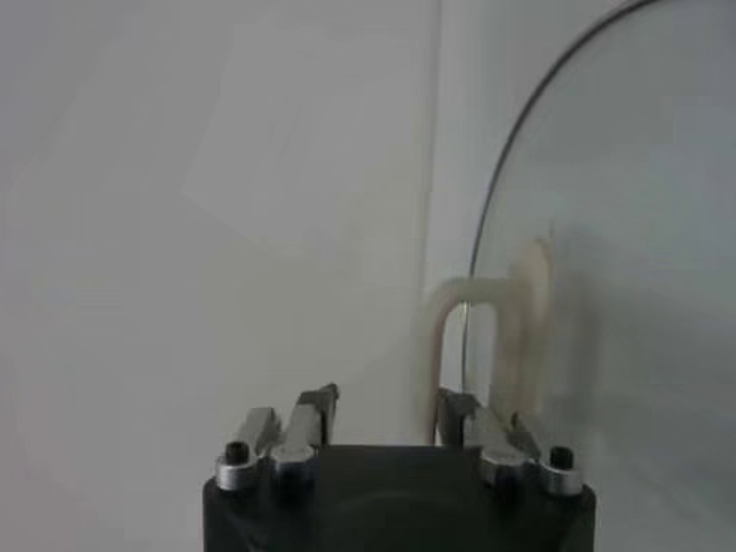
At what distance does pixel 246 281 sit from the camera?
48.8cm

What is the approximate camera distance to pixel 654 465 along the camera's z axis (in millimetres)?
150

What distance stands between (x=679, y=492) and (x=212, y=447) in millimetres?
470

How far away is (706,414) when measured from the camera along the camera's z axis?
131 millimetres

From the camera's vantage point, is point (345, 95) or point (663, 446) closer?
point (663, 446)

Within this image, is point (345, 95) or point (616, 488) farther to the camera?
point (345, 95)

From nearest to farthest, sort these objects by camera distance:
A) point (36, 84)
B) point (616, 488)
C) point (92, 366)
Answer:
1. point (616, 488)
2. point (36, 84)
3. point (92, 366)

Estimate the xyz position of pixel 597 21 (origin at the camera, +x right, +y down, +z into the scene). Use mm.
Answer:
(87, -96, 186)

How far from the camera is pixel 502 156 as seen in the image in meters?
0.28

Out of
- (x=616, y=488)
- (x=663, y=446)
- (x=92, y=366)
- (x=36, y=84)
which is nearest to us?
(x=663, y=446)

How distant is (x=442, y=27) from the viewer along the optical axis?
0.43 meters

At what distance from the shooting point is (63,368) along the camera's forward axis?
1.610ft

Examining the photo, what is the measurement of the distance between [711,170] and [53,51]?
1.690ft

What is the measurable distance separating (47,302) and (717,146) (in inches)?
21.19

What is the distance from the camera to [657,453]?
148mm

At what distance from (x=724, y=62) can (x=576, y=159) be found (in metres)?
0.07

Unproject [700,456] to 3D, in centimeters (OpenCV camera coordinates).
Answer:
(9.1, 4.9, 13.3)

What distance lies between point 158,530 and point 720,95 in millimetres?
607

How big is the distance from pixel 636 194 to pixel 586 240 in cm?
3.1

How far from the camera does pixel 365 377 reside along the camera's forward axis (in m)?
0.51

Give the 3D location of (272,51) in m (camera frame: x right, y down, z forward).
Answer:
(-0.089, -0.207, 0.454)

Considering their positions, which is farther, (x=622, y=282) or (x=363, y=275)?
(x=363, y=275)

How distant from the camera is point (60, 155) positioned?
1.491 ft
